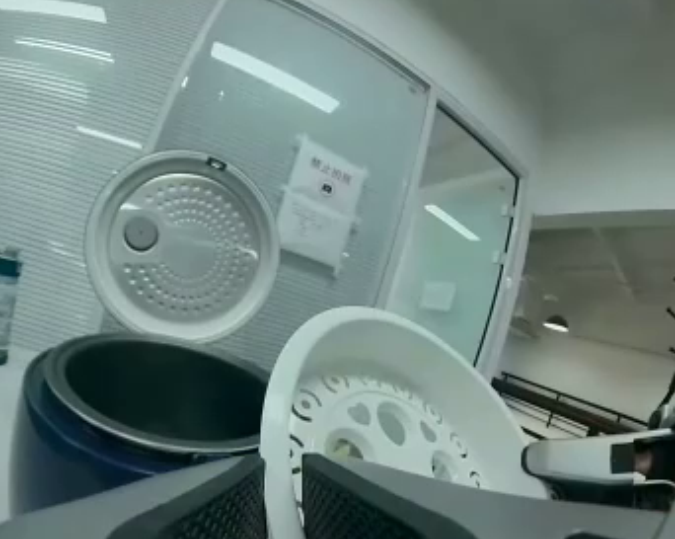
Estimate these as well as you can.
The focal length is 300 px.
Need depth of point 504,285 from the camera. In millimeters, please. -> That's 1870 millimeters.
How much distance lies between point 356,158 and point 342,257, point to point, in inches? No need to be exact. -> I get 17 inches.
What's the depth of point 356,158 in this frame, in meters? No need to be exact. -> About 1.31 meters from the camera.
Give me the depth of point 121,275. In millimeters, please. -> I'd say 313 millimeters.
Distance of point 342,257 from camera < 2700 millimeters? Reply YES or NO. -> YES
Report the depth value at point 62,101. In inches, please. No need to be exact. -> Its depth is about 29 inches.
